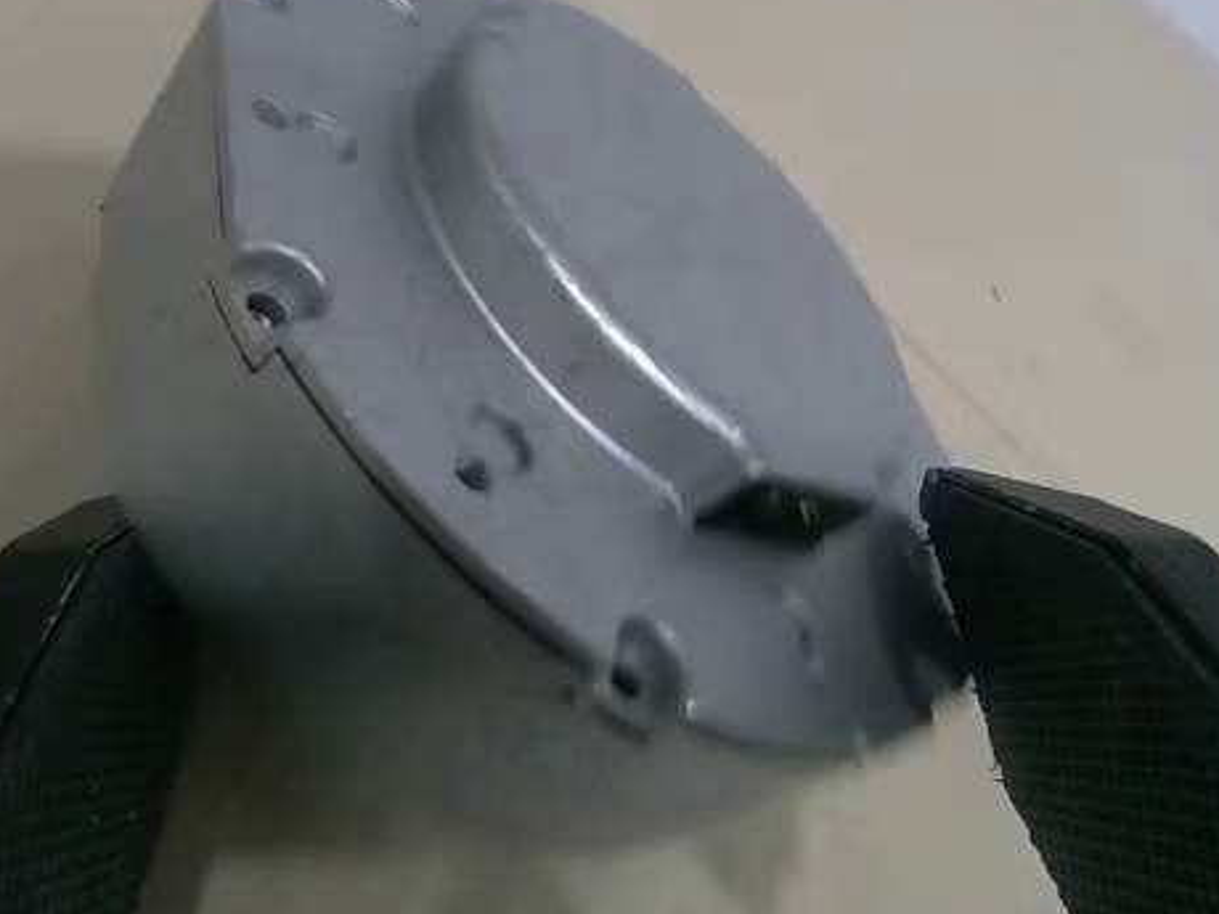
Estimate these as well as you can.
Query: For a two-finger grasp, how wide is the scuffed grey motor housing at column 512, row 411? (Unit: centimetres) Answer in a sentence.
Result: The estimated width of the scuffed grey motor housing at column 512, row 411 is 7.5 cm.
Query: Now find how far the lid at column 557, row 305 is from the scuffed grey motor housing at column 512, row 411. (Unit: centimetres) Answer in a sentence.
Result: The estimated distance from the lid at column 557, row 305 to the scuffed grey motor housing at column 512, row 411 is 1.0 cm.
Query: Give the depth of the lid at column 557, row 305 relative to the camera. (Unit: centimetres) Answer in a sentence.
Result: The distance from the camera to the lid at column 557, row 305 is 7.8 cm.
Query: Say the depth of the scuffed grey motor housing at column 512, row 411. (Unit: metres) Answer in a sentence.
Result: The camera sees the scuffed grey motor housing at column 512, row 411 at a depth of 0.074 m.
